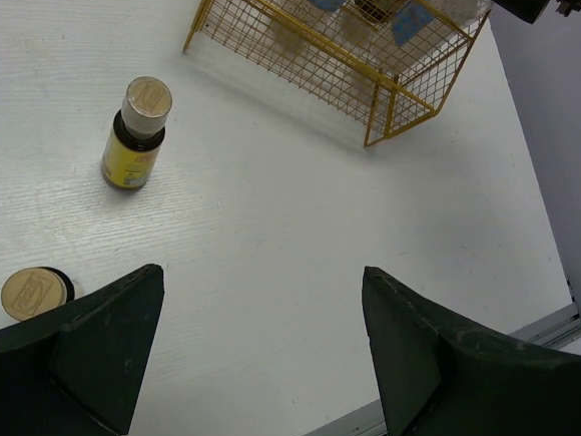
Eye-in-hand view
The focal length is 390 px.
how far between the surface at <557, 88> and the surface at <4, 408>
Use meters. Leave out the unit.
0.857
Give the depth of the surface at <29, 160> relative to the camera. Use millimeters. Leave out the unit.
335
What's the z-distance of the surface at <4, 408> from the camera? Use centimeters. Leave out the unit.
6.1
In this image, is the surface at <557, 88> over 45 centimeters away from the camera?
Yes
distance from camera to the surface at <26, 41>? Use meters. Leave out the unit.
0.354
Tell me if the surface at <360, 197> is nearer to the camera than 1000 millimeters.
Yes
